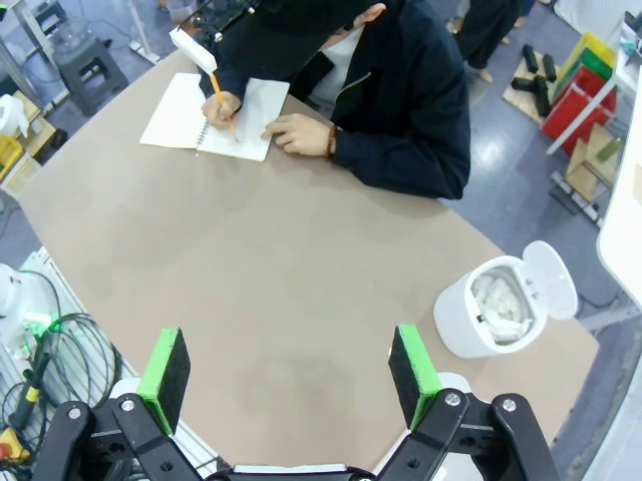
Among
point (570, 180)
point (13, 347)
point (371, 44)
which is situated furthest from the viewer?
point (570, 180)

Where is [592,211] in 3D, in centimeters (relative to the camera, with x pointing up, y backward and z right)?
(21.3, -166.3, 154.3)

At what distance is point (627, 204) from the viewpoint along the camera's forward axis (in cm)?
70.5

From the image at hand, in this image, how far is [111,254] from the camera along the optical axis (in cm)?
60.7

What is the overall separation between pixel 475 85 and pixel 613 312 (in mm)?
1623

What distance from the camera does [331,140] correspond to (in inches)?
25.48

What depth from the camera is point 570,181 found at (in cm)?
155.7

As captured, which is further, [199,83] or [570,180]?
[570,180]

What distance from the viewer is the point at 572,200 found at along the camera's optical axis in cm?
171.9

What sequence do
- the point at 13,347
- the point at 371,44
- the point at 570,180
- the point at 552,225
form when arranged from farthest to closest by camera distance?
the point at 552,225 → the point at 570,180 → the point at 13,347 → the point at 371,44

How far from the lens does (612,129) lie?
5.855ft

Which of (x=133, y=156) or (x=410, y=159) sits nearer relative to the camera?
(x=410, y=159)

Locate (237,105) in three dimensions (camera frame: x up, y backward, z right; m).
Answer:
(0.283, -0.669, -0.164)

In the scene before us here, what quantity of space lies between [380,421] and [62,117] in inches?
92.96

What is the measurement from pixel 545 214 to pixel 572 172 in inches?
10.89

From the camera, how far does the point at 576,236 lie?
5.418 feet

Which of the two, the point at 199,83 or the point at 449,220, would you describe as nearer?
the point at 449,220

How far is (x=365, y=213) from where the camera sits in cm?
65.0

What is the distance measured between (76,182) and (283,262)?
1.612 ft

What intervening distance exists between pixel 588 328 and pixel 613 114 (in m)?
1.269

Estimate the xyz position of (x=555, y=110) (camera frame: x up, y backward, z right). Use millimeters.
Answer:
(803, -1698, 1356)

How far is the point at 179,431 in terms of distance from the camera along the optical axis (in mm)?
633

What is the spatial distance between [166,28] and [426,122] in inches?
89.93
